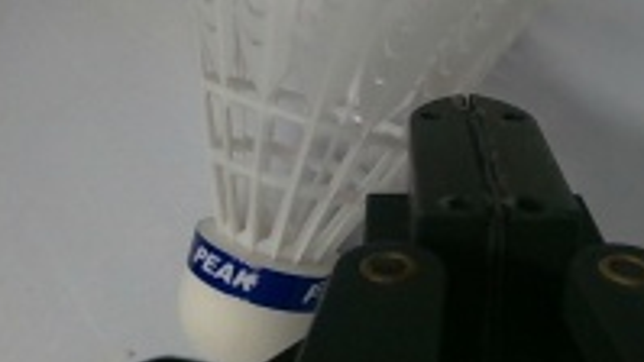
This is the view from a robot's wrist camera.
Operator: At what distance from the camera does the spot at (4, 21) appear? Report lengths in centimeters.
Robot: 19.6 centimeters
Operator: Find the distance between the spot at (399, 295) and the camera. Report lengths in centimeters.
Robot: 6.8 centimeters
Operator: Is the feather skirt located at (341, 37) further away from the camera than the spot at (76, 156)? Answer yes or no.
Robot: no
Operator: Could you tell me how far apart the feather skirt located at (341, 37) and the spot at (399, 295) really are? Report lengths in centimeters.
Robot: 7.4 centimeters
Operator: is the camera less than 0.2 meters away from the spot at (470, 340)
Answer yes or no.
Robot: yes
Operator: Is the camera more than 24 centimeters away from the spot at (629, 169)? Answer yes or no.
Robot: no
